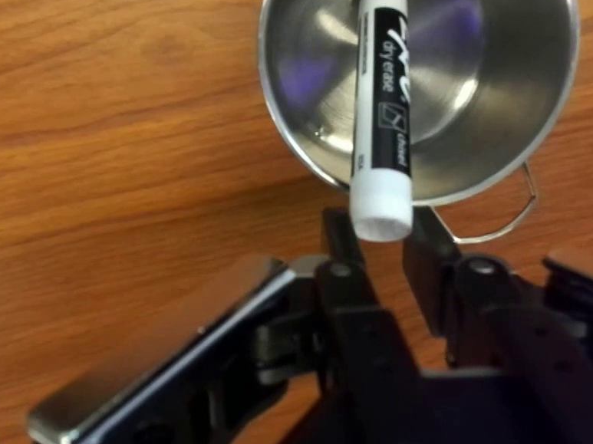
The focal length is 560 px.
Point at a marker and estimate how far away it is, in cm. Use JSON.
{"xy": [383, 95], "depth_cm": 16.7}
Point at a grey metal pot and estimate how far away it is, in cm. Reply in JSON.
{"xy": [537, 4], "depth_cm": 17.5}
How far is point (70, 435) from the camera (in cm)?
8.0
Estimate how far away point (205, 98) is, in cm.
23.9
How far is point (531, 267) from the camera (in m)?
0.264
